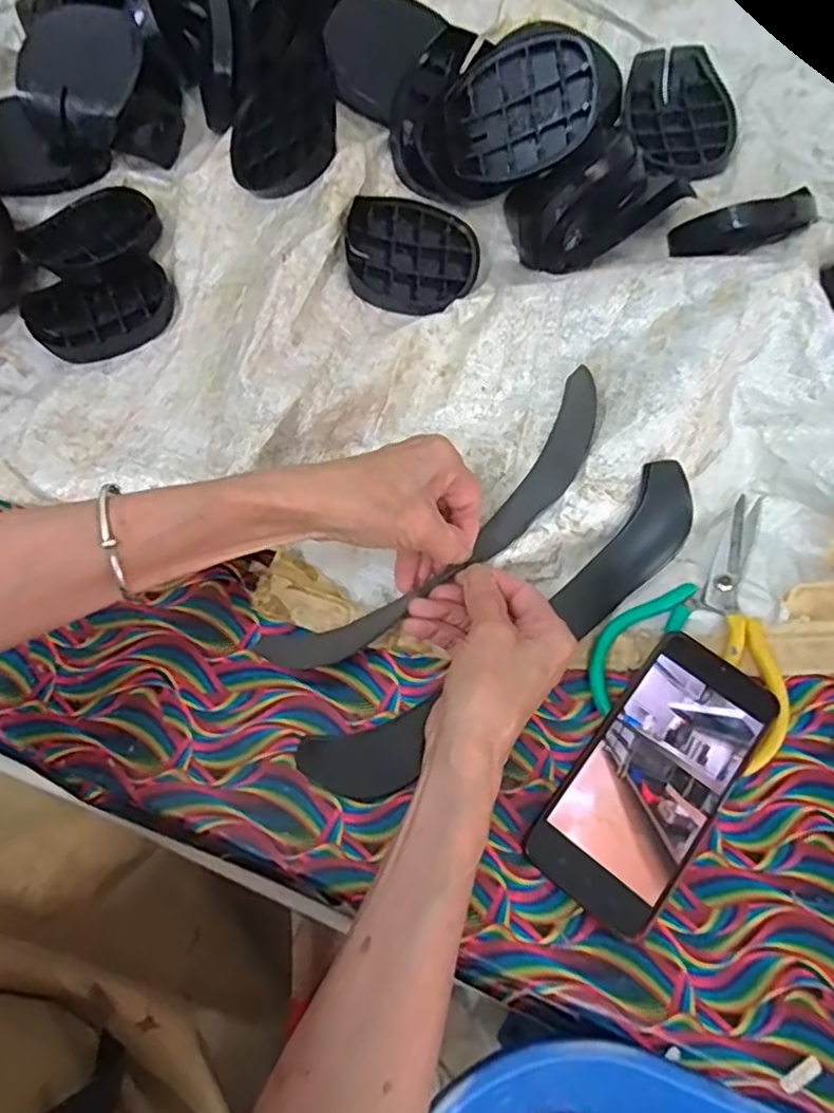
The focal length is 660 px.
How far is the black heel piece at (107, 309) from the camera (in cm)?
54.2
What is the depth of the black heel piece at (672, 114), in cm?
55.3
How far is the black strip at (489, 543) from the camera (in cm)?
43.5
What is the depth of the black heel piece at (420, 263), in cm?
51.9
